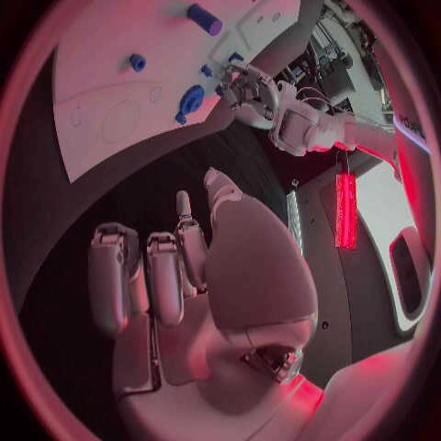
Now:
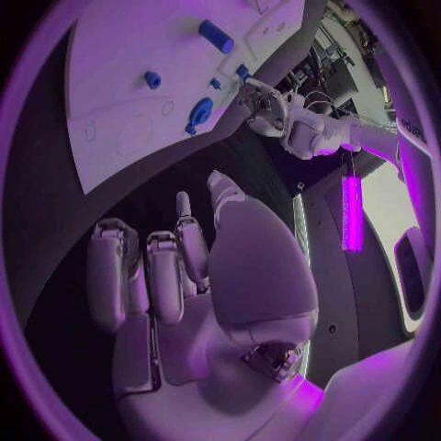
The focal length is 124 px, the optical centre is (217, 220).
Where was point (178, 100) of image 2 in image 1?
[167, 86]
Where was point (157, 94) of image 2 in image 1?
[144, 78]
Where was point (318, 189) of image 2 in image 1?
[312, 187]
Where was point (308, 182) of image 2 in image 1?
[302, 180]
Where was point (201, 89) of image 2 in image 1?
[191, 76]
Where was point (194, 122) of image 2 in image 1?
[184, 111]
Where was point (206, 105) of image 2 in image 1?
[197, 93]
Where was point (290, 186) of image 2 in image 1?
[284, 183]
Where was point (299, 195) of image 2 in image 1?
[292, 192]
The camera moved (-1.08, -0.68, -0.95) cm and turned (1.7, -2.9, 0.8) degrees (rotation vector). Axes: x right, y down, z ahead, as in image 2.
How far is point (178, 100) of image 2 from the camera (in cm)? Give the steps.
In image 1: (167, 86)
Lens distortion: too large to triangulate
Depth ≈ 16.0 cm
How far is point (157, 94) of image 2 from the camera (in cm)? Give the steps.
In image 1: (144, 78)
Lens distortion: too large to triangulate
Depth ≈ 11.7 cm
